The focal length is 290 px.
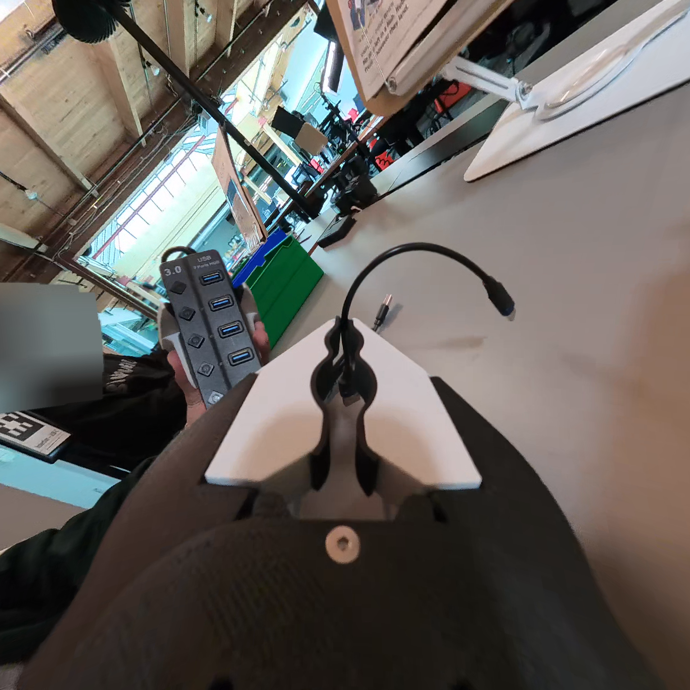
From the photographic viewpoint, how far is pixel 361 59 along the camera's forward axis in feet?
1.050

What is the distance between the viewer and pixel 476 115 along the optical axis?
492 mm

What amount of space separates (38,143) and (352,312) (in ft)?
18.314

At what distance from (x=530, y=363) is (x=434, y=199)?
1.087 ft

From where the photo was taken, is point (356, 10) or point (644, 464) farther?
point (356, 10)

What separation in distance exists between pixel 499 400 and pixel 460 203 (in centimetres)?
27.7

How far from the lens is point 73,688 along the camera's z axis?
3.6 centimetres

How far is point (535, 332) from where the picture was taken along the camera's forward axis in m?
0.178

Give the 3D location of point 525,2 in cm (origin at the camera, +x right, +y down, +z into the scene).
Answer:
(77.9, -147.9, 125.1)

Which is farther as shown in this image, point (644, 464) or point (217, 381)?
point (217, 381)

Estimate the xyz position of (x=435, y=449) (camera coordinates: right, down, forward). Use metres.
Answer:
(0.022, 0.026, 0.071)

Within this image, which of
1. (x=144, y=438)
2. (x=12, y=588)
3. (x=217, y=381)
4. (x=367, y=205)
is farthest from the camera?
(x=144, y=438)

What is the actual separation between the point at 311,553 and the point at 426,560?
19 mm

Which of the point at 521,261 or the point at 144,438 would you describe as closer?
the point at 521,261

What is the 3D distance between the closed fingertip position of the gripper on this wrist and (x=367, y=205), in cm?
64.2

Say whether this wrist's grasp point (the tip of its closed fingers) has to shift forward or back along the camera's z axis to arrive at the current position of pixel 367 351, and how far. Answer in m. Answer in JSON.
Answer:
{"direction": "back", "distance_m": 0.046}

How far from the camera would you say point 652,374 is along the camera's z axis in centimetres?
12.5

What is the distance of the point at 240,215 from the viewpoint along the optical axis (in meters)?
1.321

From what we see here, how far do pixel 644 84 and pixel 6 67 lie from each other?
4.202m

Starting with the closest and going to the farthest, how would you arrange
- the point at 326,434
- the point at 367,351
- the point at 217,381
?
the point at 326,434
the point at 367,351
the point at 217,381

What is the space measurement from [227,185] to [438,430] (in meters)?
1.507

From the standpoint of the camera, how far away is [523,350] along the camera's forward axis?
6.94 inches

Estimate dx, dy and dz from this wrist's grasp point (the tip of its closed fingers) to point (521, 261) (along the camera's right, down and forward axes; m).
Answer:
(0.135, -0.050, 0.068)

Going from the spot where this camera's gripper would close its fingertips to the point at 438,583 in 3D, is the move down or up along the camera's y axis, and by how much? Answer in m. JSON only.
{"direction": "down", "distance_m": 0.052}

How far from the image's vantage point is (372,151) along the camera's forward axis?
2706mm

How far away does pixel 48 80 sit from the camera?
316.4 cm

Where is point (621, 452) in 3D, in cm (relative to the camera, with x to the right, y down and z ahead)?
(11.3, 4.4, 11.8)
